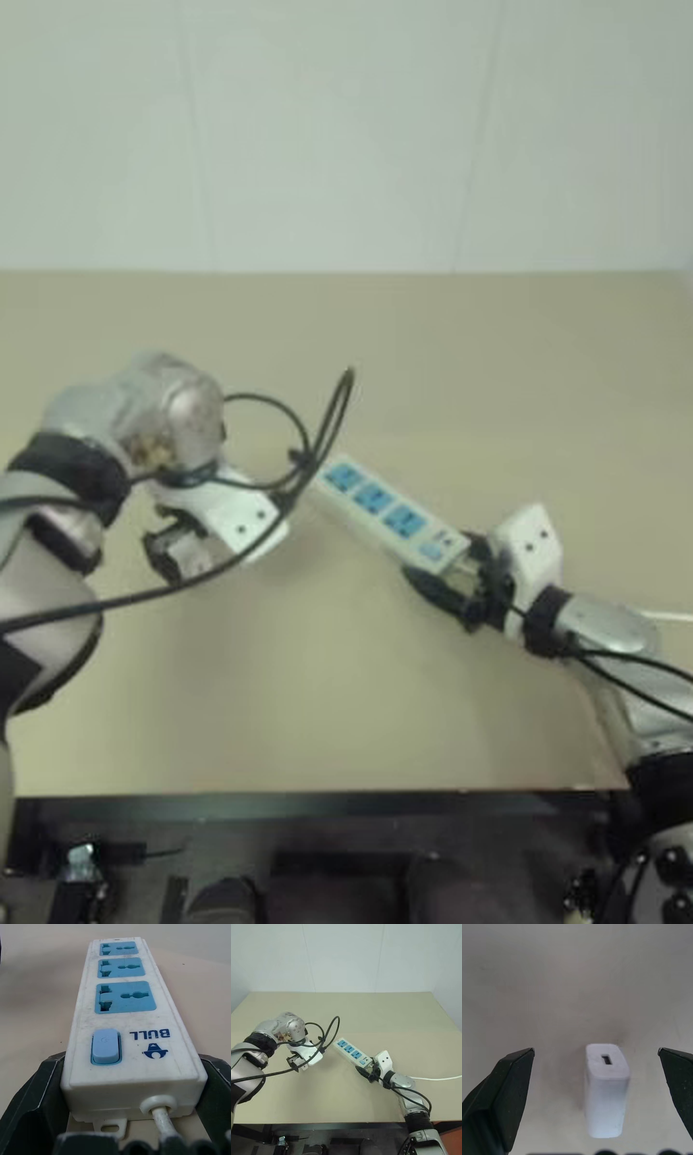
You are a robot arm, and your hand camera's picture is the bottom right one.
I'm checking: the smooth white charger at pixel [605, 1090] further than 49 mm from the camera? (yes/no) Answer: Yes.
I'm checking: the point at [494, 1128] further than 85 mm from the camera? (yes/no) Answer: No.
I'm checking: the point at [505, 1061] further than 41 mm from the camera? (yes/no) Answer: Yes.
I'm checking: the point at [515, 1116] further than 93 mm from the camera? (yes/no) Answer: No.
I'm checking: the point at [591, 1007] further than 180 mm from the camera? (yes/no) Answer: No.
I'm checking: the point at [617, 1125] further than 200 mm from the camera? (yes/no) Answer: No.
